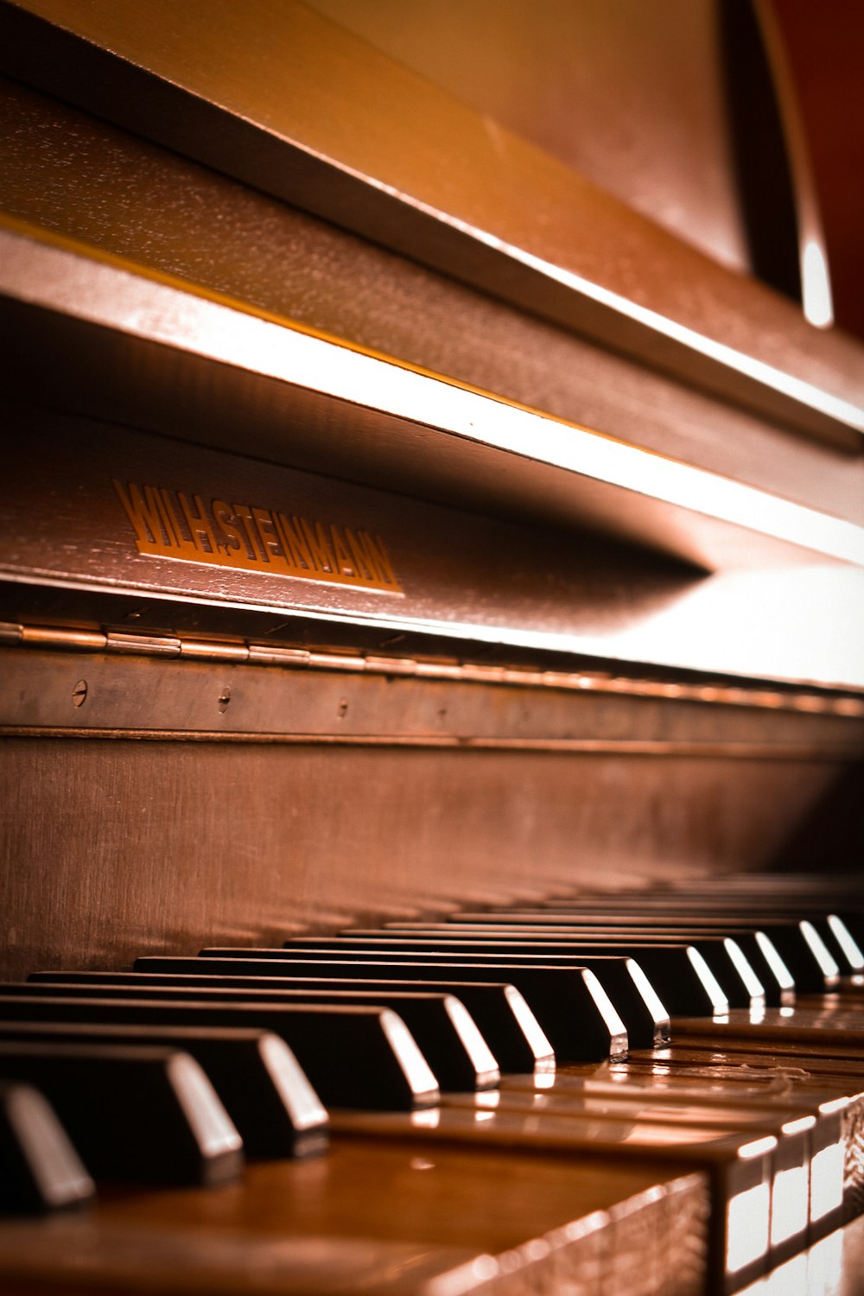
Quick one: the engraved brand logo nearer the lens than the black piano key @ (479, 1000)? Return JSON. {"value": false}
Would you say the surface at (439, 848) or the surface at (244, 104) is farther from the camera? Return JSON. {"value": "surface at (439, 848)"}
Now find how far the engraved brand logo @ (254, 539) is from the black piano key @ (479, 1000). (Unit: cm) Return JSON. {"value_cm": 10.1}
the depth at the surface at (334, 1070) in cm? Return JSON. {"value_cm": 31.8}
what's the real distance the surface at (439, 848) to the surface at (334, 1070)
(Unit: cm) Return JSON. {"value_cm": 17.8}
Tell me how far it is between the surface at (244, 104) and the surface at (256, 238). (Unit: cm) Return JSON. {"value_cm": 3.0}
